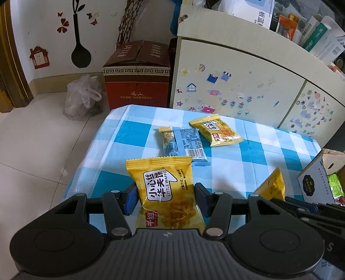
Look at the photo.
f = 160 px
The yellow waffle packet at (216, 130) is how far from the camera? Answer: 274 mm
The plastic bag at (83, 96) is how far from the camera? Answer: 567 mm
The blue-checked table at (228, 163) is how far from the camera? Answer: 250 mm
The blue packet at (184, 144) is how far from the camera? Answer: 248 mm
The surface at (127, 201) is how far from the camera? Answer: 109 mm
